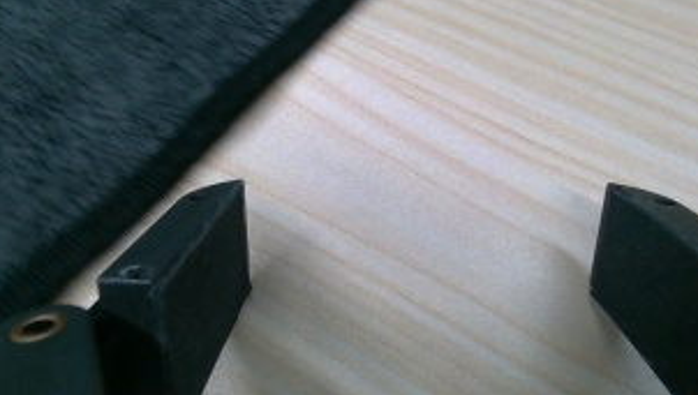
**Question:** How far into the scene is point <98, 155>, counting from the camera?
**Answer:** Roughly 12.3 centimetres.

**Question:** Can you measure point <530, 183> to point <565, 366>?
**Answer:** That's roughly 4.1 centimetres.

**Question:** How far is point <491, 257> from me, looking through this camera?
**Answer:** It's about 10.8 centimetres away.

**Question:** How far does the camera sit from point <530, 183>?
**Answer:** That's 11.6 centimetres.

